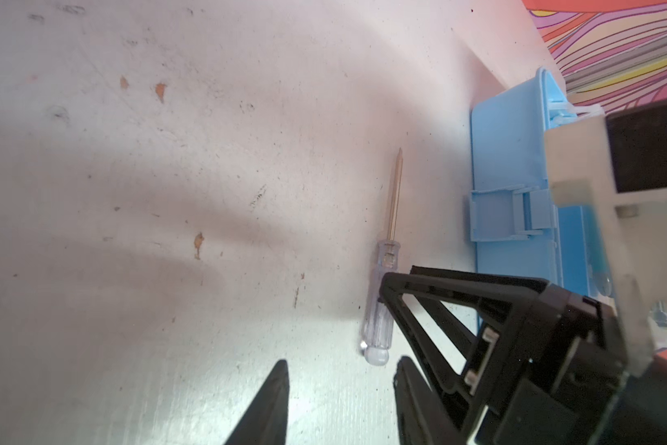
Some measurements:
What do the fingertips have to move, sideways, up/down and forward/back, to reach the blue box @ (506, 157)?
167 mm right, then 18 mm up, then 205 mm forward
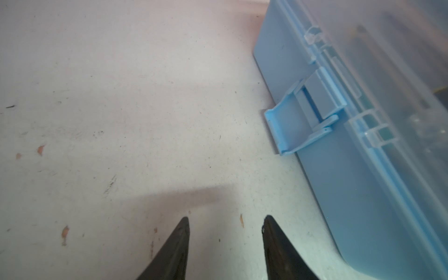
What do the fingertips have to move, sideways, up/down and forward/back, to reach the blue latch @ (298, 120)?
68 mm right, then 37 mm up, then 71 mm forward
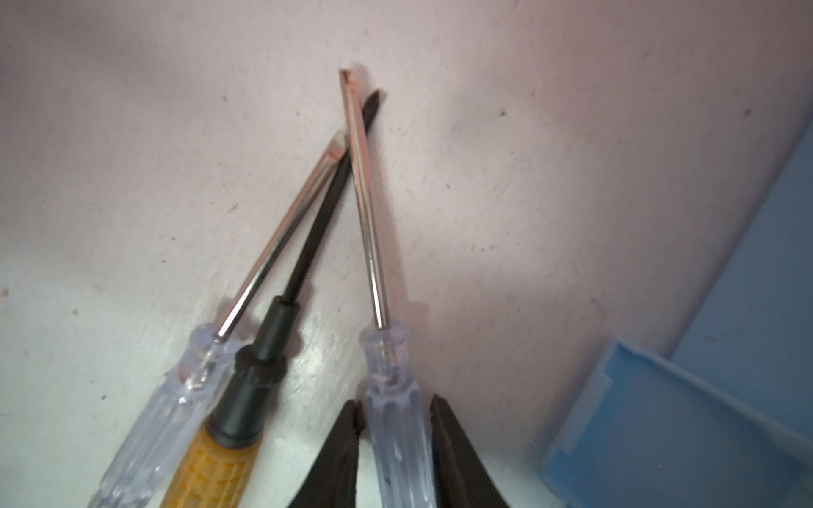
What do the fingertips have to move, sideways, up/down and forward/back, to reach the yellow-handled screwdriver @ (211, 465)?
52 mm left, then 2 mm down, then 13 mm back
